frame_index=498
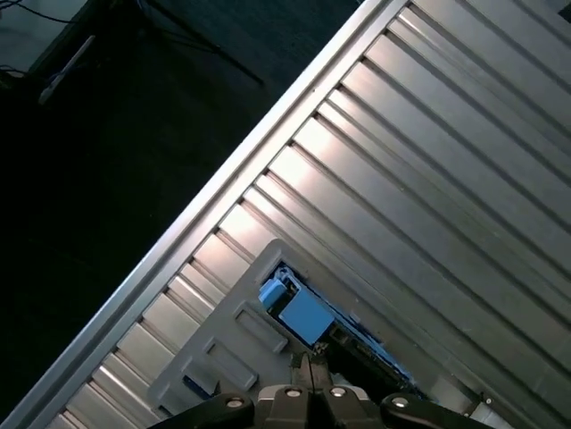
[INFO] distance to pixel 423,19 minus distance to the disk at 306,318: 17.1 cm
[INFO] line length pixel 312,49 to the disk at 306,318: 116.1 cm
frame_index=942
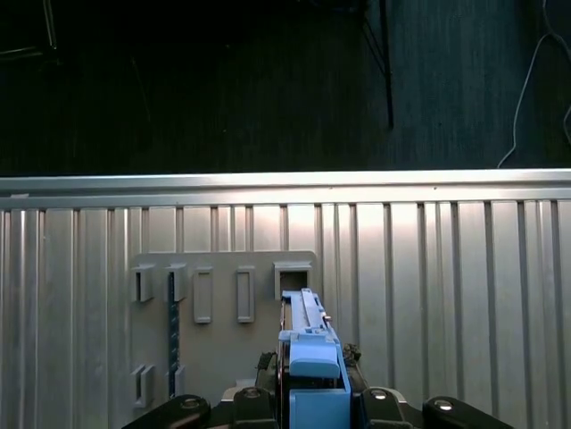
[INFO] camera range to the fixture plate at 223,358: 38.6 cm
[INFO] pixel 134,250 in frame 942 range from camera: 39.6 cm
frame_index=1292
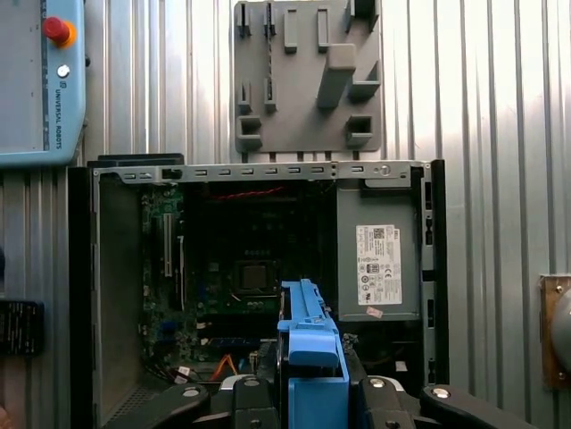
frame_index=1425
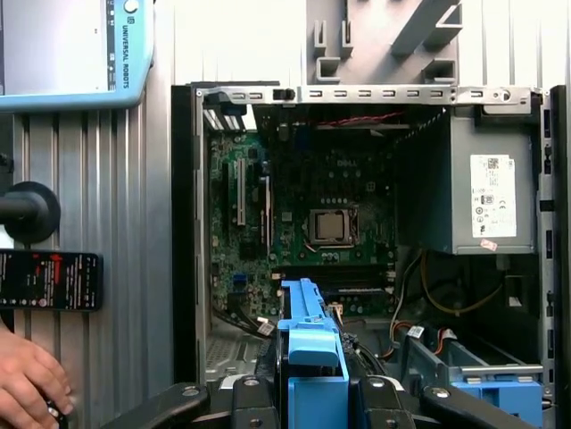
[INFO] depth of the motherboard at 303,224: 46.5 cm
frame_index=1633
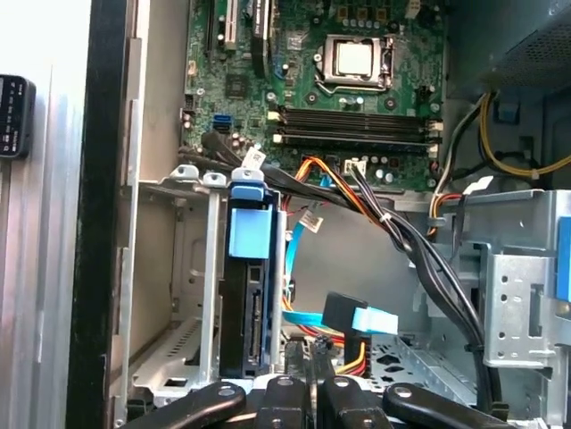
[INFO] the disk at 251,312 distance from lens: 19.6 cm
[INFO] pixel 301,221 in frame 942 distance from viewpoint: 40.1 cm
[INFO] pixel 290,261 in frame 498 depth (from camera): 34.8 cm
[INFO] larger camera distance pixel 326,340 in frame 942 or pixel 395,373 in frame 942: pixel 395,373 in frame 942
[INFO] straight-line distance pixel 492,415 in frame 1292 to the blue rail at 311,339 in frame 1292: 5.8 cm
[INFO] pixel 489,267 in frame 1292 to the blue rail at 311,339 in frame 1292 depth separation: 36.9 cm
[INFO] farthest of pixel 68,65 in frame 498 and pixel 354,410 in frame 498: pixel 68,65 in frame 498
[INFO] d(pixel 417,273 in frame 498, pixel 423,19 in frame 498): 26.9 cm
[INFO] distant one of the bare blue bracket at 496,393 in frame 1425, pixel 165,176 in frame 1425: pixel 165,176 in frame 1425
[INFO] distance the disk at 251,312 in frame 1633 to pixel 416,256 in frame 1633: 13.4 cm
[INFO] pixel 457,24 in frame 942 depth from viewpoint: 121.0 cm
